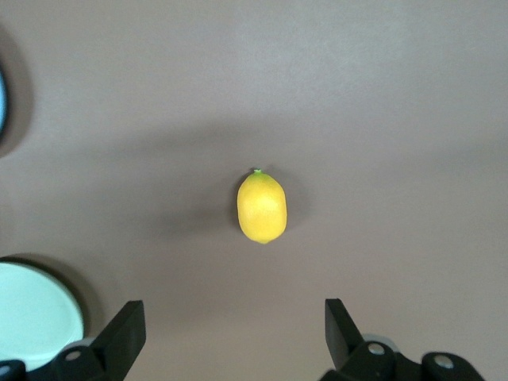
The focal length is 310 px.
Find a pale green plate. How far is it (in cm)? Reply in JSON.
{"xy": [32, 313], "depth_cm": 45.4}
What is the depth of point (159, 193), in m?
0.408
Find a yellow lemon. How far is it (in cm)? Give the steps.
Position in the image: (262, 208)
Edges: (262, 171), (262, 243)
Span in the image = 243 - 171 = 72 px
Actual span ≈ 8.7 cm
Distance from the camera = focal length · actual span / span in the image = 310 · 8.7 / 72 = 37.5 cm
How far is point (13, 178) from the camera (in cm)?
40.1
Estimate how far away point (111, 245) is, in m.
0.430
